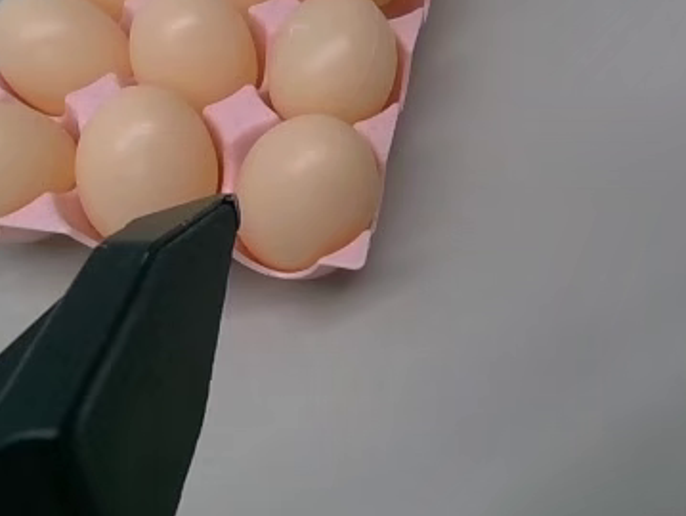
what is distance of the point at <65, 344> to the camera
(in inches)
2.7 in or so.
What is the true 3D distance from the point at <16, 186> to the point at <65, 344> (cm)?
17.3 cm
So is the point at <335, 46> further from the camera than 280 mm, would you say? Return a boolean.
false
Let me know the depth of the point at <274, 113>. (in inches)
Estimated at 9.0 in.
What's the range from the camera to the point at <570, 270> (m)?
Approximately 0.216 m.
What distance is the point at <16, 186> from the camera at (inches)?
Roughly 8.8 in from the viewpoint.
